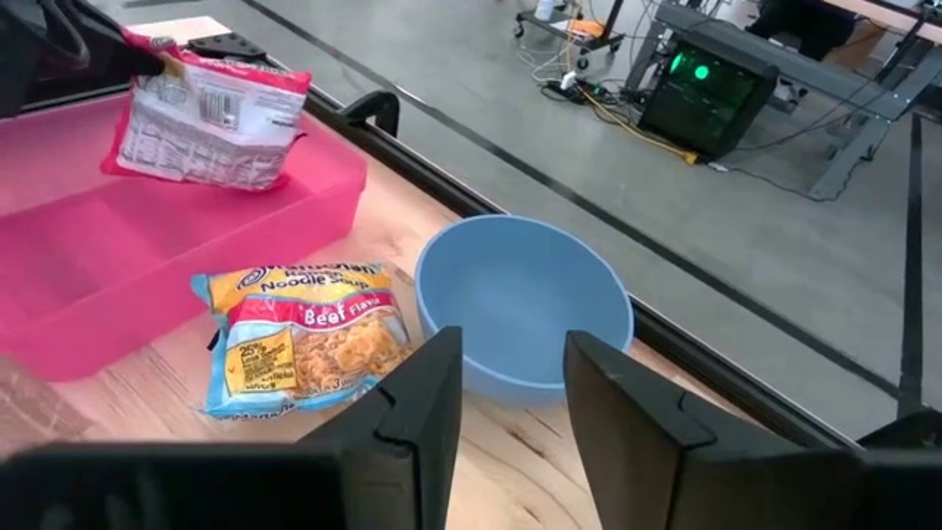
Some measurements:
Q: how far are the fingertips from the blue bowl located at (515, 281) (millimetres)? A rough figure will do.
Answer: approx. 282 millimeters
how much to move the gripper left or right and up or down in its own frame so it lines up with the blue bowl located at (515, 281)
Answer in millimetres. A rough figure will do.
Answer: 24 millimeters to the right and 93 millimeters down
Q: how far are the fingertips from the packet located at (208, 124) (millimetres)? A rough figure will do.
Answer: approx. 354 millimeters
